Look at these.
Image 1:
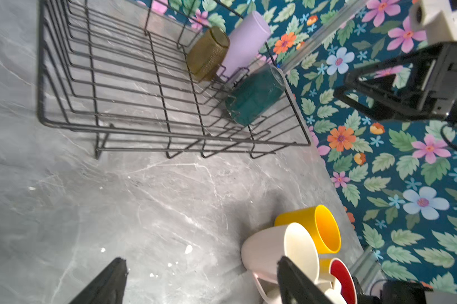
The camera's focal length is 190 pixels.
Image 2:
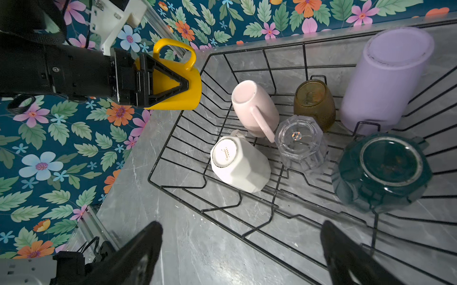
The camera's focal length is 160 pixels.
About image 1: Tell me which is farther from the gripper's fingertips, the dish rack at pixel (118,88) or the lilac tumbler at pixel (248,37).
lilac tumbler

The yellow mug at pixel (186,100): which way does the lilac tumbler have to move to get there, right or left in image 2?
left

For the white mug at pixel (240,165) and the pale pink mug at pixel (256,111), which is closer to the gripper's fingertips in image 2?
white mug

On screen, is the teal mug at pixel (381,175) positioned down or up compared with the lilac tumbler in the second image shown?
down

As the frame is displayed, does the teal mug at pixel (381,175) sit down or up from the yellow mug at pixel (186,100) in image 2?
down

